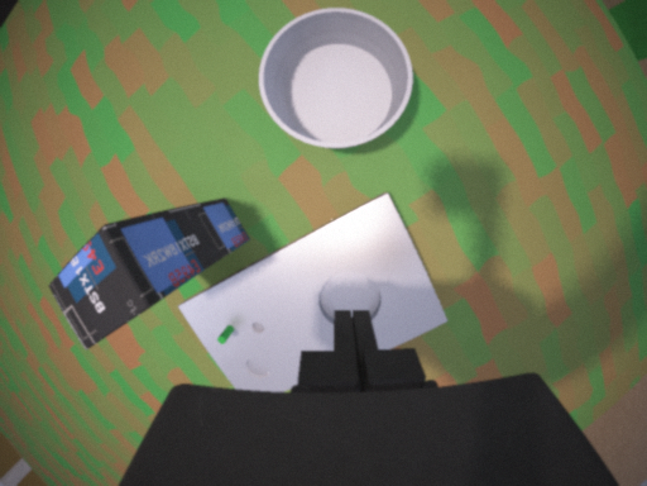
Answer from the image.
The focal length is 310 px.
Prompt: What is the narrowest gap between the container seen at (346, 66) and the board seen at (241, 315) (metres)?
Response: 0.03

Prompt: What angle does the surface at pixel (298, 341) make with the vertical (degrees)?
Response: 90

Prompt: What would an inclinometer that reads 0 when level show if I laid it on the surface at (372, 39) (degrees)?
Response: 85

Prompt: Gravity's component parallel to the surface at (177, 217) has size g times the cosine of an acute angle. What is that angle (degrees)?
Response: 0

